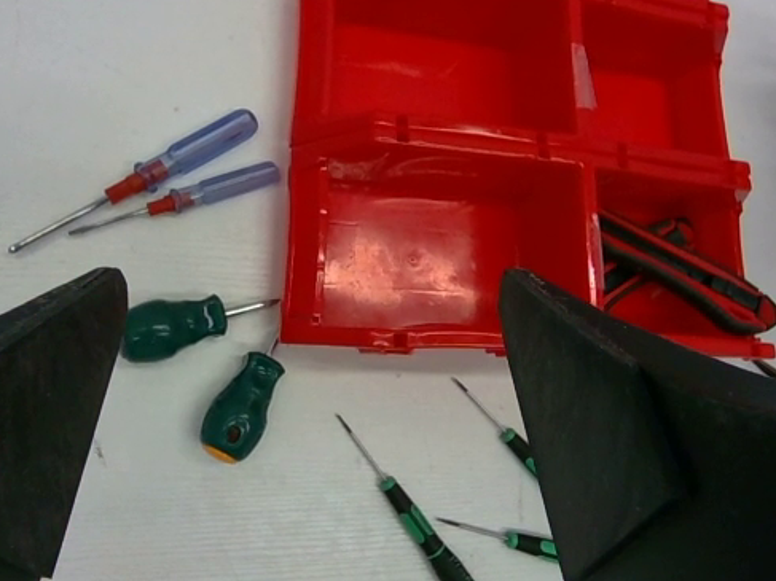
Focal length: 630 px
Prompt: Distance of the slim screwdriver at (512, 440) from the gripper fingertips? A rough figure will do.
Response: Around 308mm.

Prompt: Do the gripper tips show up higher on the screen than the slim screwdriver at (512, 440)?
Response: Yes.

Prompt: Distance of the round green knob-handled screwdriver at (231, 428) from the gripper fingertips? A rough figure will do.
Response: Around 212mm.

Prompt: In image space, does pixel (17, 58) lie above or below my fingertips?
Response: Above.

